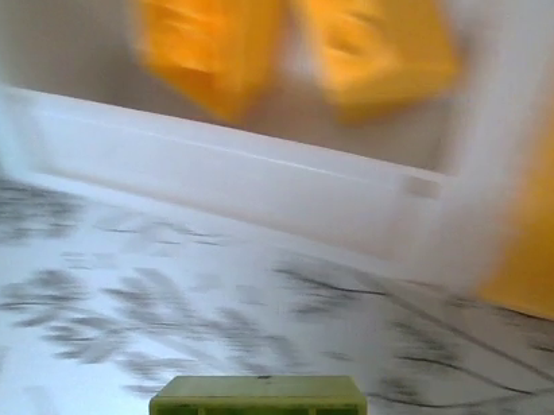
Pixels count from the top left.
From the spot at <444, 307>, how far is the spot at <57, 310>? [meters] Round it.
roughly 0.12 meters
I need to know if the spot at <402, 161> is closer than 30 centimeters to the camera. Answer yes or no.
yes
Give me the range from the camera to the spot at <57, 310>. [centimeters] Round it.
roughly 16 centimeters
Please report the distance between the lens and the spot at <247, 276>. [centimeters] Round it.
roughly 15 centimeters
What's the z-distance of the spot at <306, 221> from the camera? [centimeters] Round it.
roughly 11 centimeters
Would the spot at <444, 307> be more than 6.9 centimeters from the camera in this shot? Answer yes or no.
yes
